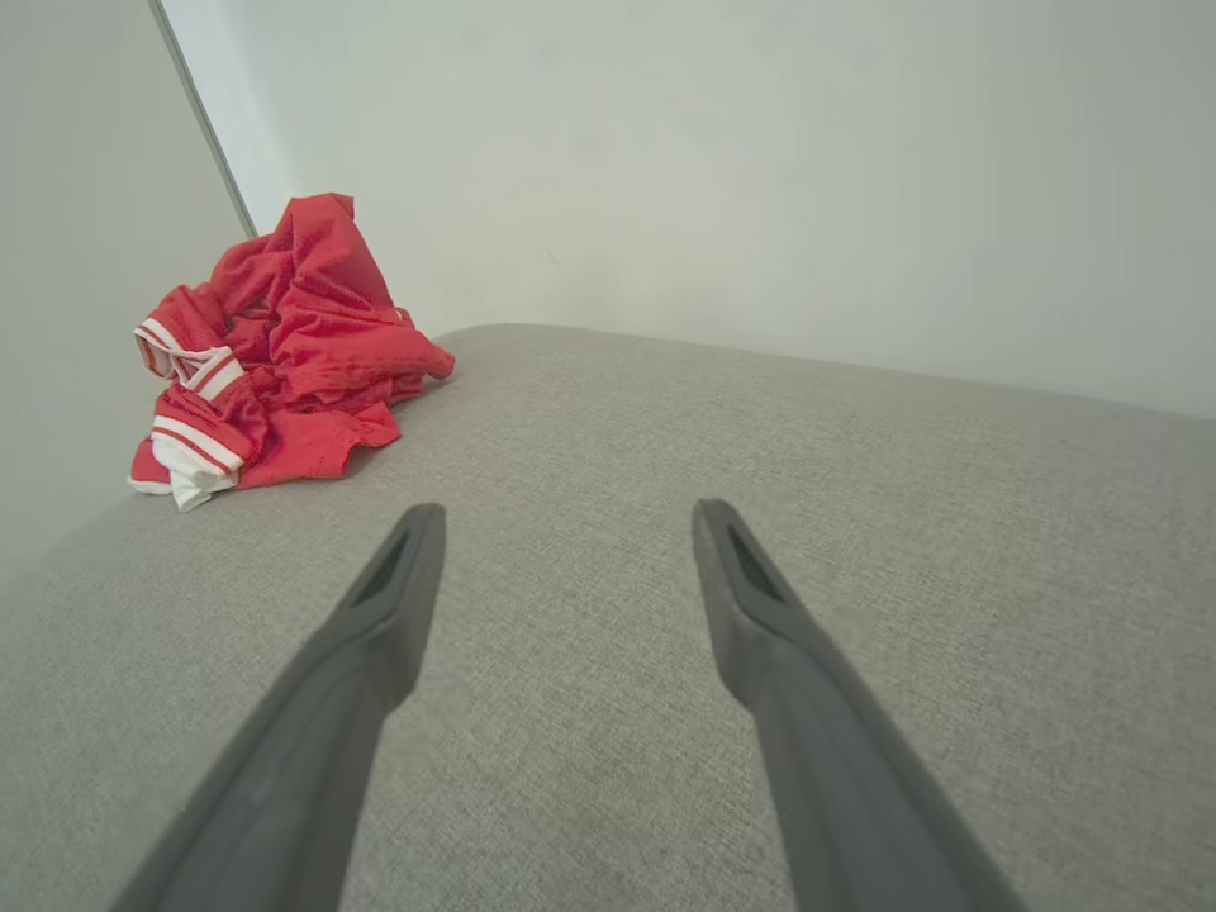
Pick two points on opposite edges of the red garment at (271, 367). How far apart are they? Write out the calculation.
Physical span ~ 21.5 cm
Endpoints: (134, 458), (387, 291)
Apparent span = sqrt((387 - 134)**2 + (458 - 291)**2) = 303 px
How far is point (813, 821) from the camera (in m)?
0.065
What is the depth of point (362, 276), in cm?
42.8
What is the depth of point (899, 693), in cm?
17.6
